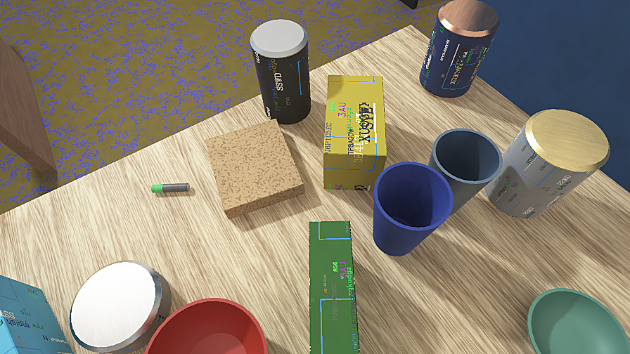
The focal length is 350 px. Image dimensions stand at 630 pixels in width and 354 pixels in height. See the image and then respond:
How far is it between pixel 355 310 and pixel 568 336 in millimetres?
226

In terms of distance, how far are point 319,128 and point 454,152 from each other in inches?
7.11

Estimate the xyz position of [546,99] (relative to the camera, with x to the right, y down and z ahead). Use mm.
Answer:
(423, -142, 631)

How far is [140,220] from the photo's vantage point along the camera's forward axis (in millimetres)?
410

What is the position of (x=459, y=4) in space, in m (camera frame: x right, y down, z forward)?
(0.181, -0.216, 0.434)

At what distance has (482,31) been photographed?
1.331 feet

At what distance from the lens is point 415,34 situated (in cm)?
57.6

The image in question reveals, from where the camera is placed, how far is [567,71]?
576mm

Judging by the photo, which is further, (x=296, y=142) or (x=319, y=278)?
(x=296, y=142)

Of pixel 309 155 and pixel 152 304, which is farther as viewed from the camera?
pixel 309 155

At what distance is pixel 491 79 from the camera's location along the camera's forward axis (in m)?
0.71

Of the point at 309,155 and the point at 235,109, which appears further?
the point at 235,109

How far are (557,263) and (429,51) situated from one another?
0.30 meters

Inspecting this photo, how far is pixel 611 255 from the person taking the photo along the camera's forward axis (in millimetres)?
375

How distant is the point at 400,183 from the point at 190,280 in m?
0.24

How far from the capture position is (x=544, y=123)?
332 millimetres

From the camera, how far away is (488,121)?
0.47m
